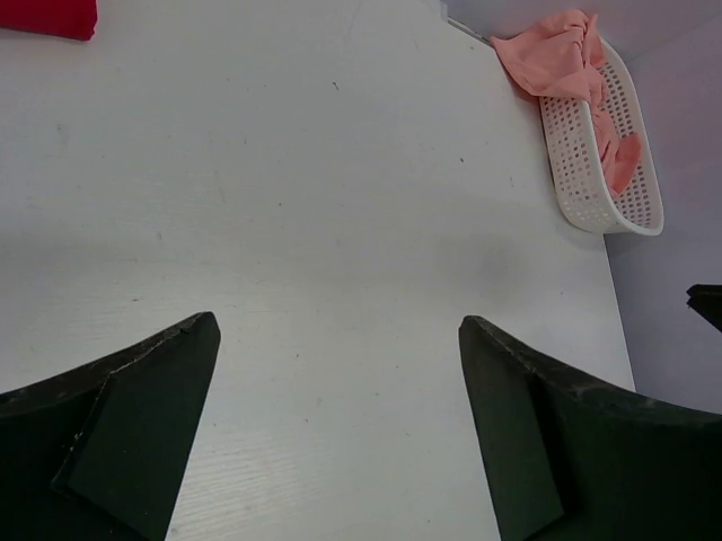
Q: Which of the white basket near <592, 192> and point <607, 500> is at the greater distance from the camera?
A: white basket near <592, 192>
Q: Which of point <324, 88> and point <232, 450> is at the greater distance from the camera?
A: point <324, 88>
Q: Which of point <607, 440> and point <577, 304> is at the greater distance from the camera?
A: point <577, 304>
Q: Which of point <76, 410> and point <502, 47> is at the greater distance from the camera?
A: point <502, 47>
